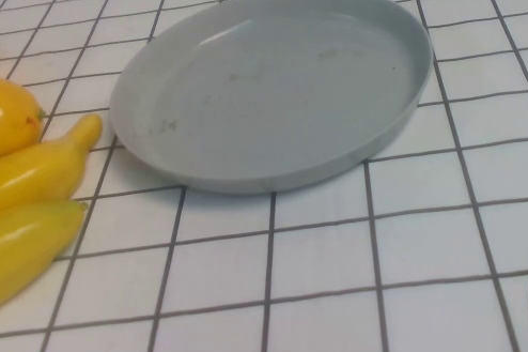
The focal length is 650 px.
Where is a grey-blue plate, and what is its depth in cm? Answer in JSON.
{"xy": [273, 85], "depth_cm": 40.0}
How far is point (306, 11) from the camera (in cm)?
45.6
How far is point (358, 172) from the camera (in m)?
0.334
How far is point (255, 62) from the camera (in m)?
0.421
